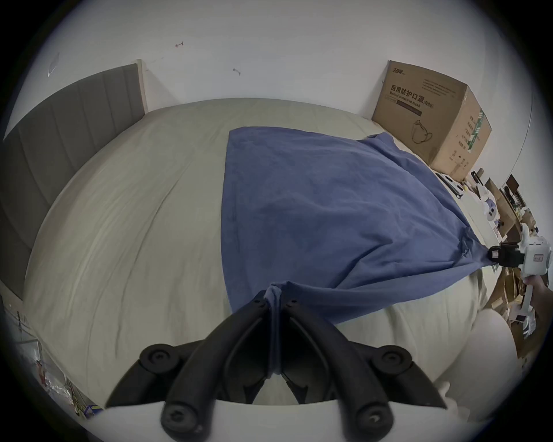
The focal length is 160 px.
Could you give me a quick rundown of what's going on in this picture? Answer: A black gripper is holding the edge of a piece of blue fabric spread over a bed with a pale cover, and another gripper on the right holds a different part of it. A cardboard box sits at the far right side of the bed, near a white wall. Assorted clutter is visible off to the right.
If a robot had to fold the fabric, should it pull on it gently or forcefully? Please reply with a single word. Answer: Gently
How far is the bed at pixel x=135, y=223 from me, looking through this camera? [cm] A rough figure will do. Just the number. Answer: 18
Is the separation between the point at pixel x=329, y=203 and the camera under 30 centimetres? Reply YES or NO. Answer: YES
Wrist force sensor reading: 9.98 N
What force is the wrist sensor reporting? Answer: The wrist sensor is reporting a force of 9.98 N.
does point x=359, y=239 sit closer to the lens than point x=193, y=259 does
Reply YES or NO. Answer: NO
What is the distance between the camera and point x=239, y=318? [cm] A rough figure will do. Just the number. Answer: 7
